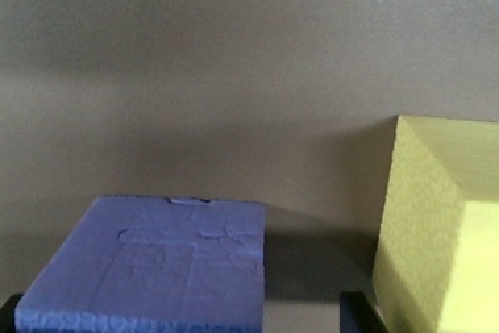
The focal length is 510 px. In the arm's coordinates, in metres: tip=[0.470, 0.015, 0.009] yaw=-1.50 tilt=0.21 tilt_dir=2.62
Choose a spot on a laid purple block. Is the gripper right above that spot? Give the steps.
Laid purple block: at (140, 320)
Where the gripper would land: (190, 298)
Gap right in the image ≈ -0.003 m
Gap up in the image ≈ 0.028 m (measured in the arm's xy plane; from this camera angle, the point appears below the landing spot)
Image right, in the arm's axes = (cos(yaw), sin(yaw)) = (cos(-1.50), sin(-1.50)) = (0.071, -0.997)
Image up, in the arm's axes = (-sin(yaw), cos(yaw)) = (0.997, 0.071)
Move = gap right × image right + gap up × image up = -0.003 × (0.071, -0.997) + 0.028 × (0.997, 0.071) = (0.028, 0.005) m
New position = tip + move = (0.470, 0.015) + (0.028, 0.005) = (0.498, 0.020) m
Distance to move = √(0.028² + 0.005²) = 0.028 m
Lined up (within 0.02 m)? 0.028 ≥ 0.02, so no
